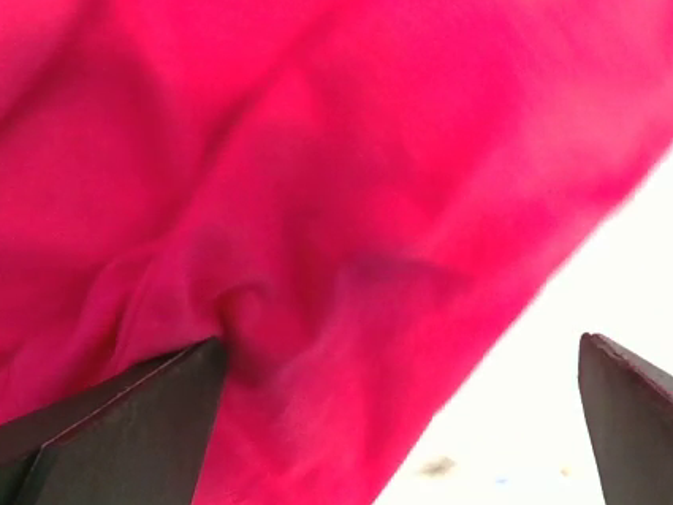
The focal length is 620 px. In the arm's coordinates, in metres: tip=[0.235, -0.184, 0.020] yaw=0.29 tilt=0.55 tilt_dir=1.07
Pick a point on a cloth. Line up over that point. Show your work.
Cloth: pixel (309, 144)
Going straight down, the gripper lands at: (395, 345)
Gap right in the image ≈ -0.016 m
Gap up in the image ≈ 0.051 m
Image right, in the arm's axes = (cos(yaw), sin(yaw)) = (cos(0.29), sin(0.29)) = (0.958, 0.286)
Image up, in the arm's axes = (-sin(yaw), cos(yaw)) = (-0.286, 0.958)
Move = gap right × image right + gap up × image up = -0.016 × (0.958, 0.286) + 0.051 × (-0.286, 0.958) = (-0.030, 0.044) m
Target = tip + move = (0.235, -0.184) + (-0.030, 0.044) = (0.205, -0.140) m
Distance to move = √((-0.030)² + 0.044²) = 0.053 m
Lined up before moving (within 0.02 m)? 0.053 ≥ 0.02, so no
